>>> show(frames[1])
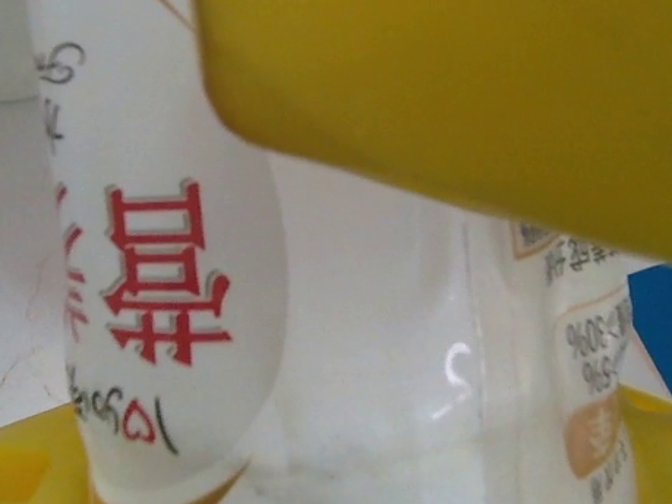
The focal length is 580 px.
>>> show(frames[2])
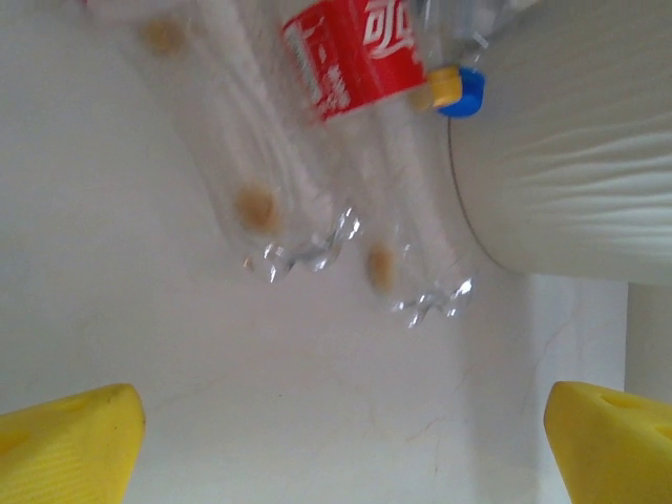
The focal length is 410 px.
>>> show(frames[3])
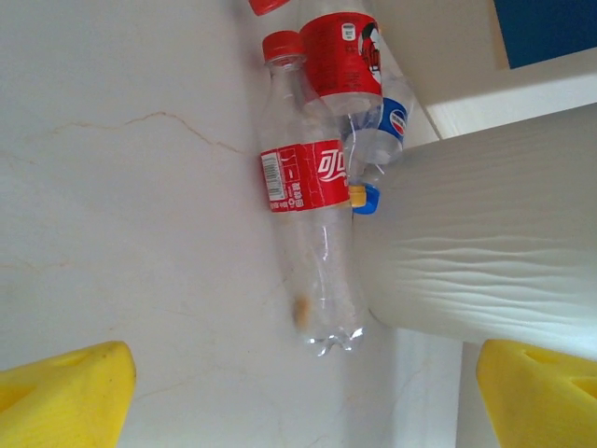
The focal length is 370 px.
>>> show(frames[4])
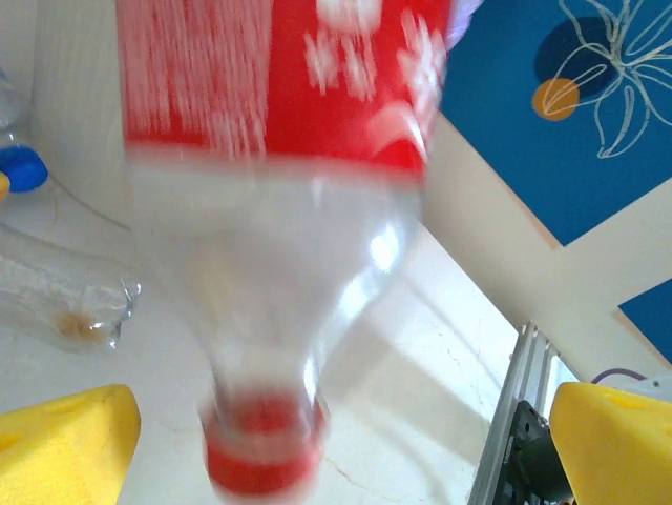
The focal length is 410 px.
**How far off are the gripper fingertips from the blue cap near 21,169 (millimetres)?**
299 mm.

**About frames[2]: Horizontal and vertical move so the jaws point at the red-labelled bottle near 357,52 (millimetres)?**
Right: 6 mm, up: 72 mm.

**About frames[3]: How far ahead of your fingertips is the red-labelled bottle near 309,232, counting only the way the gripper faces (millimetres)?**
173 mm.

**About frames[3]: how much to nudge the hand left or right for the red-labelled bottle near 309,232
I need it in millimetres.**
Right: 5 mm.

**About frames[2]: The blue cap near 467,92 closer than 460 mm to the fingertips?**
Yes.

